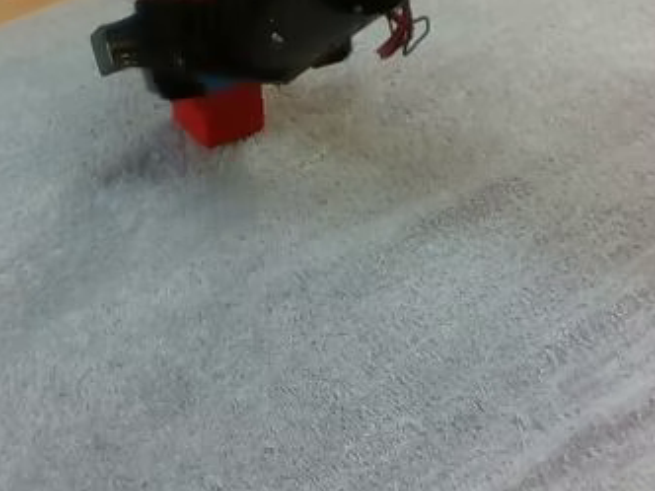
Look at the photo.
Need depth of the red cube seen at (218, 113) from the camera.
64.4 cm
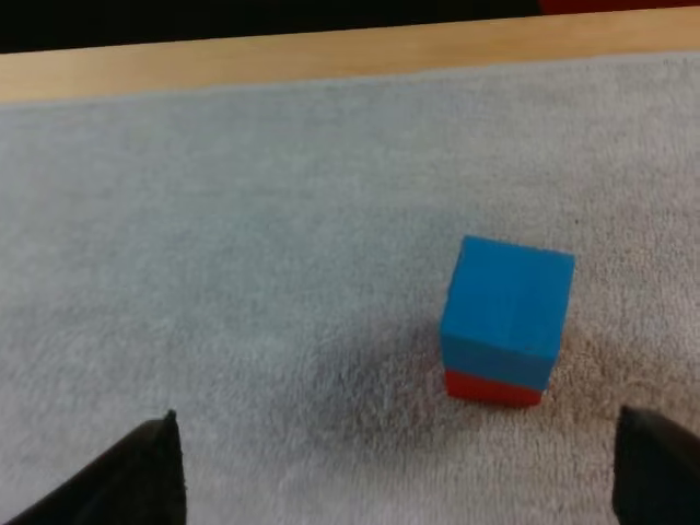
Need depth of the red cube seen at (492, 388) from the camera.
27.0 cm
